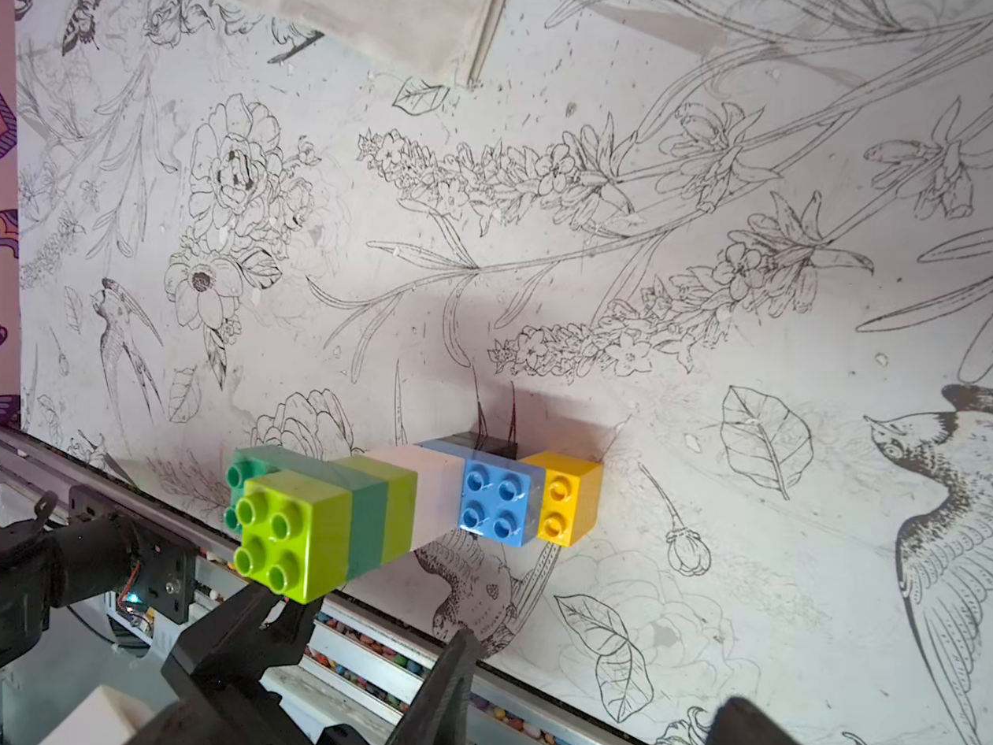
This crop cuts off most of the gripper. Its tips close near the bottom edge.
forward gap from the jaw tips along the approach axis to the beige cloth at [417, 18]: 30 centimeters.
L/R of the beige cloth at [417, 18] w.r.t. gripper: Left.
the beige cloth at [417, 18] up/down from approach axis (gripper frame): Up 15 centimeters.
